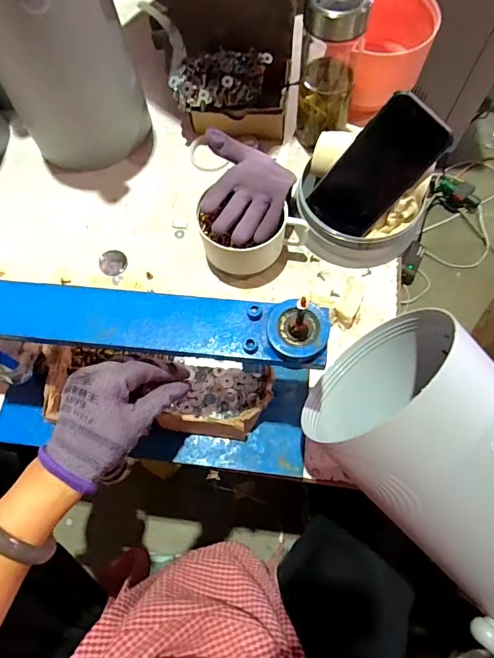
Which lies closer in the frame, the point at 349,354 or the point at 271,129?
the point at 349,354

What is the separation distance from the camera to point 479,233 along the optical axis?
1348 millimetres

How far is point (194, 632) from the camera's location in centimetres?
46.8

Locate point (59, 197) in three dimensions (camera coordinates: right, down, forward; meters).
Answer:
(-0.268, -0.188, 0.617)

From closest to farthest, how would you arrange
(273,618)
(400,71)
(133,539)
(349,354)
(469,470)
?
(469,470) < (349,354) < (273,618) < (400,71) < (133,539)

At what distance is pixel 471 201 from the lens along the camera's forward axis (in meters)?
1.367

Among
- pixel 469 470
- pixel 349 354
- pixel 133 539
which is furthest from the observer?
pixel 133 539

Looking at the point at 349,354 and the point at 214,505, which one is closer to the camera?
the point at 349,354

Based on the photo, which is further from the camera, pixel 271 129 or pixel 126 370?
pixel 271 129

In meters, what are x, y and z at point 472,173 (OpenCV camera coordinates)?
(0.754, -0.520, 1.442)

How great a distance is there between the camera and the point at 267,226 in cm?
51.7

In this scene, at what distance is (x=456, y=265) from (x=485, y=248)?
120mm

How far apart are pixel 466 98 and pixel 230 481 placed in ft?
3.930

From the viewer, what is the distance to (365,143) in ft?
1.630

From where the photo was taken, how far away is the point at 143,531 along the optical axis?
41.93 inches

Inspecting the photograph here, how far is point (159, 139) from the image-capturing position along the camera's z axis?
0.648m

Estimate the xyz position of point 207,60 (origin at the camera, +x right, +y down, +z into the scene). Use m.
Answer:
(-0.053, -0.365, 0.587)

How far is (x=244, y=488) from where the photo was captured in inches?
44.09

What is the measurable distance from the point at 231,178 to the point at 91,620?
1.755 feet

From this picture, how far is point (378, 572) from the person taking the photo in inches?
20.32

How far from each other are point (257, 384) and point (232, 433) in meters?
0.059

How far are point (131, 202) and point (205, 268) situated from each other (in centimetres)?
15.4

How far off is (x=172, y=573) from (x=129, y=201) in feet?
1.666
